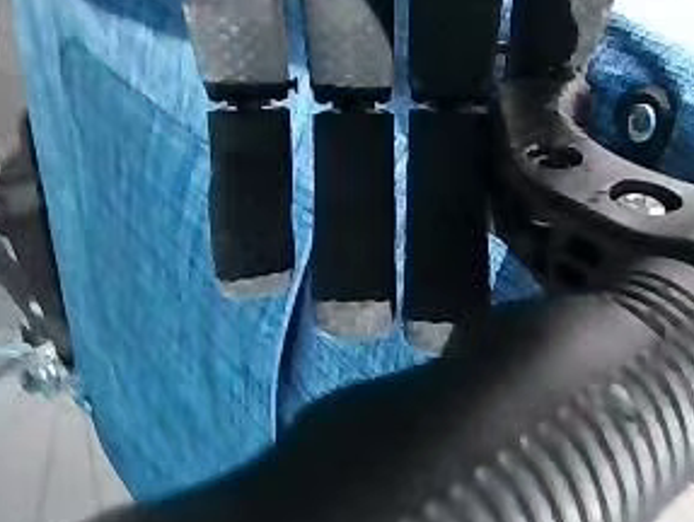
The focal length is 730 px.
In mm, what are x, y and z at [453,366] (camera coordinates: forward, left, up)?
(67, -10, -10)

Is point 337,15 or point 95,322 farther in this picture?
point 95,322

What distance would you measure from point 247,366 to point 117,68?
0.12m

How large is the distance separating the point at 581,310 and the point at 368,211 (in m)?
0.06

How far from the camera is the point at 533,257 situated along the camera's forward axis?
0.11 metres

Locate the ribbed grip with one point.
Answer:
(467, 506)

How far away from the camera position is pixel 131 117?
28.8 centimetres

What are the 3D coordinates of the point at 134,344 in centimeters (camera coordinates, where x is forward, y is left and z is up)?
(36.3, 9.9, -3.8)

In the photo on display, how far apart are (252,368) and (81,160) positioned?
0.13m

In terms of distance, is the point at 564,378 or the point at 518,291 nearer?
the point at 564,378

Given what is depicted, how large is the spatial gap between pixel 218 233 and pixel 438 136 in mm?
46

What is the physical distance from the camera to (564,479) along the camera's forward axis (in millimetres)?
59

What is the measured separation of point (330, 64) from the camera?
12.5 centimetres

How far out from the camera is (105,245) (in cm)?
34.8

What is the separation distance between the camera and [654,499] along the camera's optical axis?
0.06 m

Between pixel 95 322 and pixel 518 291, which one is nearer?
pixel 518 291

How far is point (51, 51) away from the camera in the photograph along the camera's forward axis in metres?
0.32

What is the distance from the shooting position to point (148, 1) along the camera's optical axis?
10.11 inches
